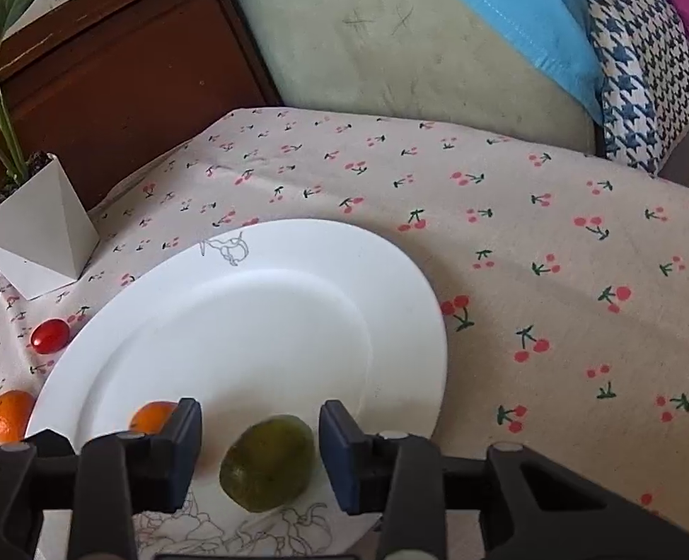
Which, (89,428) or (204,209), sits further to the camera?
(204,209)

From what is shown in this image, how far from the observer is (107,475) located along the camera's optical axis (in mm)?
74

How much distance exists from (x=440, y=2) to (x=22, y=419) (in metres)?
0.353

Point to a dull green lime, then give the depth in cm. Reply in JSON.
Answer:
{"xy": [266, 462], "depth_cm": 16.0}

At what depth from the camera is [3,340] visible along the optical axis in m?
0.329

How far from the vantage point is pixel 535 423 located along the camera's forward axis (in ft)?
0.563

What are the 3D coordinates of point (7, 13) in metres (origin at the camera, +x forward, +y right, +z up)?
(0.297, -0.242, 0.205)

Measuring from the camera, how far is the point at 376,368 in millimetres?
199

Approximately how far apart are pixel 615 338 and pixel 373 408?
0.098m

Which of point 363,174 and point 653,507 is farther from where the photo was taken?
point 363,174

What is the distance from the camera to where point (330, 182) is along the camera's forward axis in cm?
32.5

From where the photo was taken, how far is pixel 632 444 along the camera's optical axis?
15.3 centimetres

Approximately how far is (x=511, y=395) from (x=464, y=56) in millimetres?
242

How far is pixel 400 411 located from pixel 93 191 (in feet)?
1.225

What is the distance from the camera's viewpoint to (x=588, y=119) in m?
0.328

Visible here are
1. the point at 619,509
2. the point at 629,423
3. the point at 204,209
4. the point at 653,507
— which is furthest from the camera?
the point at 204,209

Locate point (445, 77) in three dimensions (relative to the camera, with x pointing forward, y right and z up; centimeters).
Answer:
(35.6, 7.6, 14.4)

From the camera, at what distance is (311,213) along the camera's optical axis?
1.009 feet
